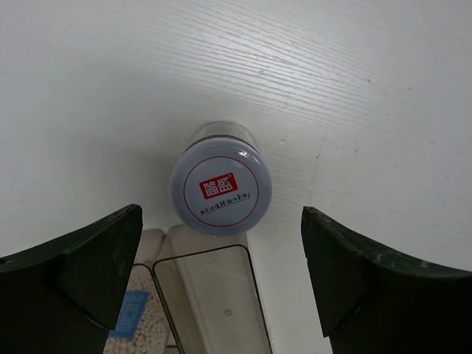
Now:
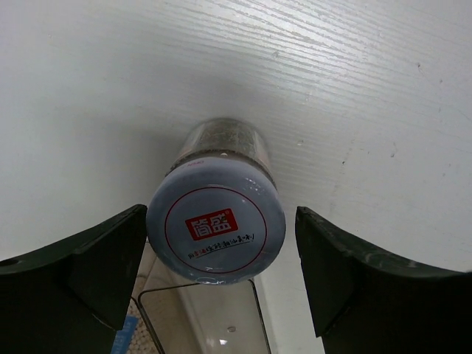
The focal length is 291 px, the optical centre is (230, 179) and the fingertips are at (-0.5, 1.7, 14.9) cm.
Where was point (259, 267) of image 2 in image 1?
[253, 220]
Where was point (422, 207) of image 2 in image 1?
[382, 194]
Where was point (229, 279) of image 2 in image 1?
[231, 232]
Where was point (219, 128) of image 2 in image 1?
[219, 126]
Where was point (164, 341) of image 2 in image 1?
[173, 312]
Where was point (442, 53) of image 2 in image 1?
[384, 72]
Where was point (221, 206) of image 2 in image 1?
[226, 171]
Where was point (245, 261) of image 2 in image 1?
[242, 216]
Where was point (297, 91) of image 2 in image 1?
[278, 100]
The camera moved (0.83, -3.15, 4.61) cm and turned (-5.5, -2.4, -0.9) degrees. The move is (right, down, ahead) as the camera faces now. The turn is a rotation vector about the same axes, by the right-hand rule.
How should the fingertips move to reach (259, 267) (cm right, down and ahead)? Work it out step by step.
Same point in image 1: (253, 220)
Lens distortion: small
Corrected for the turn = (253, 220) rotated by (5.5, 2.4, 0.9) degrees = (265, 192)
Parallax in y = 192 − 267 = -75 px
Pixels from centre = 192 − 179 = 13 px
Depth = (focal length × move down − pixels from centre × move ahead) ÷ parallax = (291 × (-3.15) − 13 × 4.61) ÷ (-75) = (-916.65 − 59.93) ÷ (-75) = -976.58 ÷ (-75) = 13.0 cm
Right of the camera = (x − centre x) × depth ÷ focal length = (259 − 230) × 13.0 ÷ 291 = 1.3 cm
Down from the camera = (y − centre y) × depth ÷ focal length = (267 − 179) × 13.0 ÷ 291 = 3.9 cm
From the fingertips = (right, down, depth) − fingertips = (1.3, 3.9, 13.0) − (-0.5, 1.7, 14.9) = (1.8, 2.2, -1.9) cm
Would closing now pinch that exact spot? maybe
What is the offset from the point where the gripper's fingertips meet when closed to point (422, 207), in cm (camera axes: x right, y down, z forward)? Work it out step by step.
Same point in image 1: (382, 194)
Lens distortion: small
Corrected for the turn = (382, 194) rotated by (5.5, 2.4, 0.9) degrees = (398, 169)
Parallax in y = 169 − 207 = -38 px
Pixels from centre = 169 − 179 = -10 px
Depth = (focal length × move down − pixels from centre × move ahead) ÷ parallax = (291 × (-3.15) − (-10) × 4.61) ÷ (-38) = (-916.65 − (-46.1)) ÷ (-38) = -870.55 ÷ (-38) = 22.9 cm
Right of the camera ≈ 15.3 cm
Down from the camera ≈ 2.2 cm
From the fingertips = (right, down, depth) − fingertips = (15.3, 2.2, 22.9) − (-0.5, 1.7, 14.9) = (15.8, 0.5, 8.0) cm
Would closing now pinch that exact spot? no
